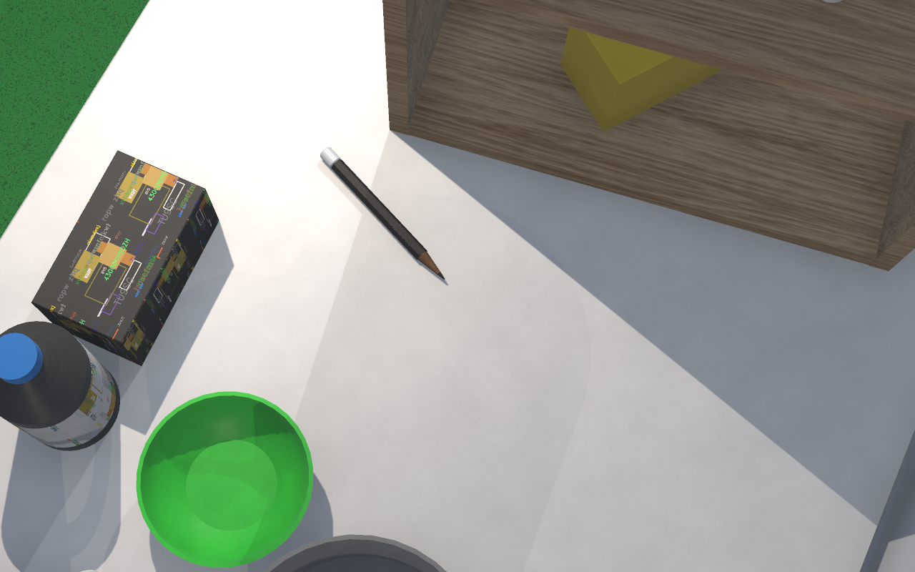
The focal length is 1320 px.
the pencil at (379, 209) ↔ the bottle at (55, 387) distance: 11.0 in
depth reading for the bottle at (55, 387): 33.3 in
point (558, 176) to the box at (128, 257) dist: 13.0 in
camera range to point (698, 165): 39.8 in
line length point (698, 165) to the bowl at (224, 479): 16.8 in
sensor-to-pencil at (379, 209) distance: 39.4 in
